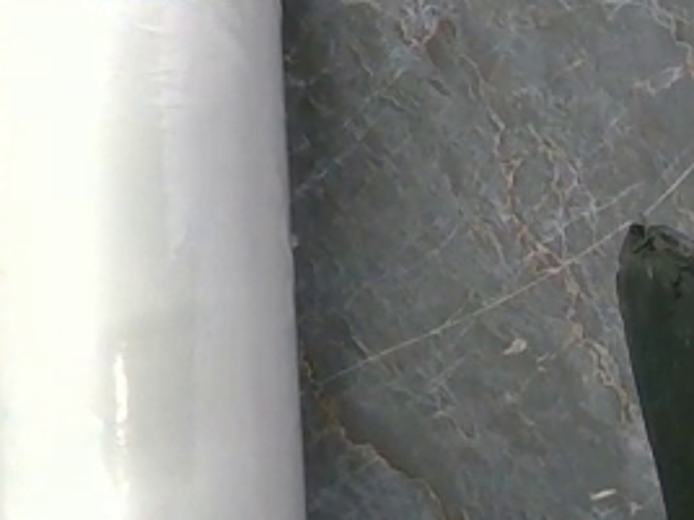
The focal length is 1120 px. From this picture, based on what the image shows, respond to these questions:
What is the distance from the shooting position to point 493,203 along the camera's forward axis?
267 millimetres

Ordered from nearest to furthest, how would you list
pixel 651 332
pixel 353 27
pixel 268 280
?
1. pixel 651 332
2. pixel 268 280
3. pixel 353 27

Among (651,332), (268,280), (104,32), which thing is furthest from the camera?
(268,280)

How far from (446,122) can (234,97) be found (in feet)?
0.230

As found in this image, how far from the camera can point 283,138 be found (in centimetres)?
22.8

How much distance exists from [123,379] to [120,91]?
5.3 centimetres

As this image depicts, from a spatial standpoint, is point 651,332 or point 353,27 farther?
point 353,27

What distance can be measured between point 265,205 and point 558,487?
104 mm

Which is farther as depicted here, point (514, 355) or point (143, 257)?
point (514, 355)

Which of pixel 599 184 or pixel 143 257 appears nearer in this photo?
pixel 143 257

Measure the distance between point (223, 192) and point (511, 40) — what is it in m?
0.091

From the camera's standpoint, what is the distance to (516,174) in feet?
0.874

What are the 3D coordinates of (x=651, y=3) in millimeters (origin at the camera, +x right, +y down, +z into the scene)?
(73, -61, 264)

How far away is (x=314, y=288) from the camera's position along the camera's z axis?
0.268 m

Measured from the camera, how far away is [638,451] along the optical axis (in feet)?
0.888

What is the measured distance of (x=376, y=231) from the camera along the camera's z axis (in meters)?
0.267

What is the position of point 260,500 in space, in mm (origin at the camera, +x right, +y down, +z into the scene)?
(-17, 46, 222)

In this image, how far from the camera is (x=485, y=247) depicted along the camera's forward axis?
0.878 feet

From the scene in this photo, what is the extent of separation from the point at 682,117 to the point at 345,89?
8.0 cm

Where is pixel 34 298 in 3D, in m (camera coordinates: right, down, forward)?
(-0.058, 0.007, 0.208)

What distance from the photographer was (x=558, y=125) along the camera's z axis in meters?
0.266

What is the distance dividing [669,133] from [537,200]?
1.39 inches

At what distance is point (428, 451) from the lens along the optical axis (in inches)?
10.65
